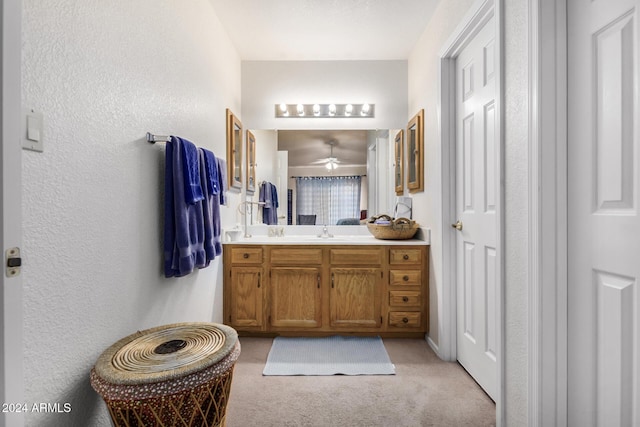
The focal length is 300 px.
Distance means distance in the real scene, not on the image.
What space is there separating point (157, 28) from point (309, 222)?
1.97 m

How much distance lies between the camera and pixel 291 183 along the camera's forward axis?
3.02m

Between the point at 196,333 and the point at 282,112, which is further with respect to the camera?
the point at 282,112

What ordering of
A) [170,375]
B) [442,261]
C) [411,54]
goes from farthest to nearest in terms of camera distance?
[411,54]
[442,261]
[170,375]

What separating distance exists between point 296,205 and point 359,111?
1139 mm

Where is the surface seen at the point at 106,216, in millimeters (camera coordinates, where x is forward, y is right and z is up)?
(1124, -808, -11)

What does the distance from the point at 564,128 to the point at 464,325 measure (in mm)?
1369

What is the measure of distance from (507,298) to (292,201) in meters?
2.08

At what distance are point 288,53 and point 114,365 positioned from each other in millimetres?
2752

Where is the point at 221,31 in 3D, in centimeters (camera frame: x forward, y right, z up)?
(235, -78, 144)

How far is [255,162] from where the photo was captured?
297 cm

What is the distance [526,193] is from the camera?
1.18 meters

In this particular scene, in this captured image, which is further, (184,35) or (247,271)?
(247,271)

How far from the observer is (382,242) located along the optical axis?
2.46m

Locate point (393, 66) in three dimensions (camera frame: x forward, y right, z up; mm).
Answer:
(2945, 729, 1457)

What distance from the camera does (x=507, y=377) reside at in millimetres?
1296

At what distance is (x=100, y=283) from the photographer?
42.9 inches

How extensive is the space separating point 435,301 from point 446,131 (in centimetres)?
126

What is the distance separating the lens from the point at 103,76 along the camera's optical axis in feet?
3.61

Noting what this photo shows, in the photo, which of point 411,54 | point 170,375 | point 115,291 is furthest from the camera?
point 411,54

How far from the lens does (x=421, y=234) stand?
255 centimetres

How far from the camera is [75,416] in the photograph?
0.98 metres

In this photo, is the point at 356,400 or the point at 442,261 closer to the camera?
the point at 356,400
